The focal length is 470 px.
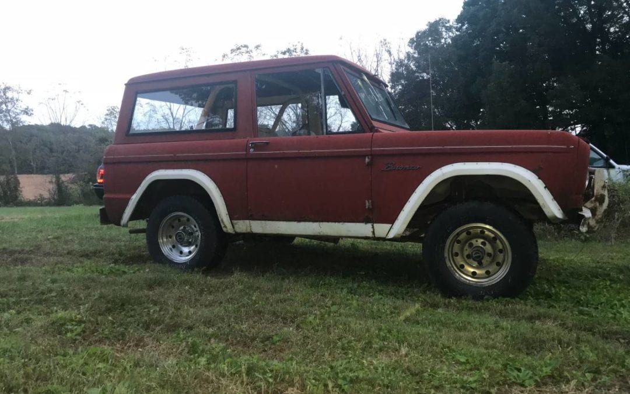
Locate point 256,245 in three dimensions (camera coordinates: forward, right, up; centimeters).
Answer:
(653, -81, -67)

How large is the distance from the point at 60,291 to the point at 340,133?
281 cm

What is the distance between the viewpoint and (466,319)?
131 inches

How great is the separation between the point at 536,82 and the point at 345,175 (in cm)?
1569

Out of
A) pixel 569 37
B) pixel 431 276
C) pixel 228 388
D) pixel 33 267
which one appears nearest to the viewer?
pixel 228 388

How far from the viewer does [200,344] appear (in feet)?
9.55

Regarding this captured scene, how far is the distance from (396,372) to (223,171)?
2921mm

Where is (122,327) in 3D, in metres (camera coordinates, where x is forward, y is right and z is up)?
(3.22, -1.31, -0.89)

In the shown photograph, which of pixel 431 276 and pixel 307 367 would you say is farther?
pixel 431 276

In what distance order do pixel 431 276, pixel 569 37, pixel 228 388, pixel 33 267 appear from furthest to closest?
pixel 569 37 → pixel 33 267 → pixel 431 276 → pixel 228 388

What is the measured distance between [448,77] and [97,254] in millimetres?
17550

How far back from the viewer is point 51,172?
3759 centimetres

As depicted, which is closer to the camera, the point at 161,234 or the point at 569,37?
the point at 161,234

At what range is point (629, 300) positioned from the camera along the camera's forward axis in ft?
12.6

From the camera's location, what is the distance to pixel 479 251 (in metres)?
3.99

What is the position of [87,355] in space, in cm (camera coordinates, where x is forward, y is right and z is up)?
(273, -131, -91)

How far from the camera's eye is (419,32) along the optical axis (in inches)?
936

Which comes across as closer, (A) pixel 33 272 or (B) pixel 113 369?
(B) pixel 113 369

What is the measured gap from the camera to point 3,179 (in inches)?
1144

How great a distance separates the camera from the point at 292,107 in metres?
4.76

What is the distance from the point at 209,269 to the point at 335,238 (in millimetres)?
1415

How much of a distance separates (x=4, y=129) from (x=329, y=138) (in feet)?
139

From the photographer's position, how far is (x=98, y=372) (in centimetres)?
251
